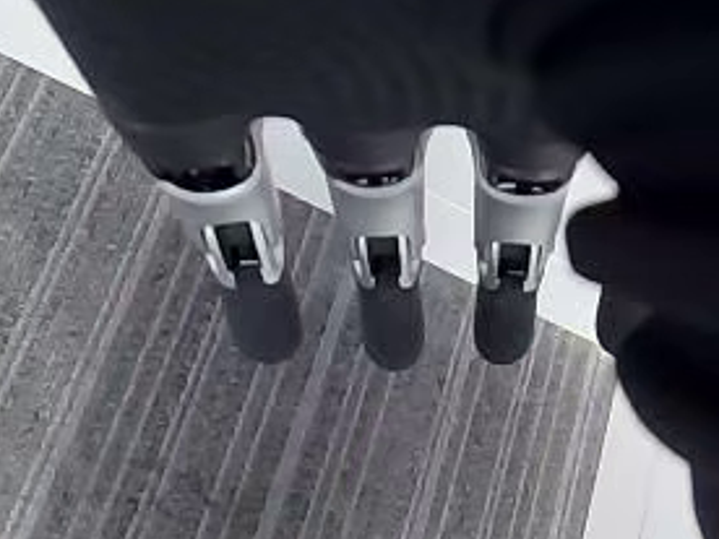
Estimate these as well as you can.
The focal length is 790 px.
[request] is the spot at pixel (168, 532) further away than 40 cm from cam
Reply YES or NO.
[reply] YES
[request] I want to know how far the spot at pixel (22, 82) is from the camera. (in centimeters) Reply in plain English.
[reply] Looks like 70.8 cm.
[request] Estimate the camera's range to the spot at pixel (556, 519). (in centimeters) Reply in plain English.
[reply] It's roughly 68.3 cm from the lens.
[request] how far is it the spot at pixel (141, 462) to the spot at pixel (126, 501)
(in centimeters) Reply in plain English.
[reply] My estimate is 3.1 cm.
